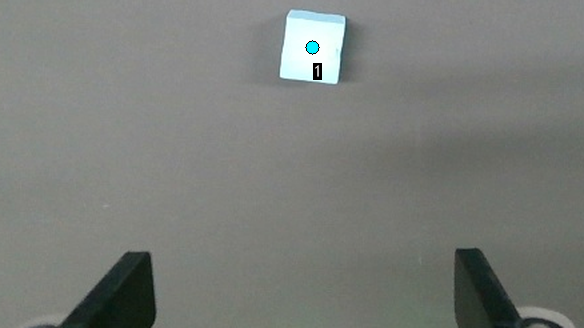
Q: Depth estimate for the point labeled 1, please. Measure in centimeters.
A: 51.6
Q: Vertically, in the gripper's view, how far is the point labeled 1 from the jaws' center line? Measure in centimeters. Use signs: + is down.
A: -7.2
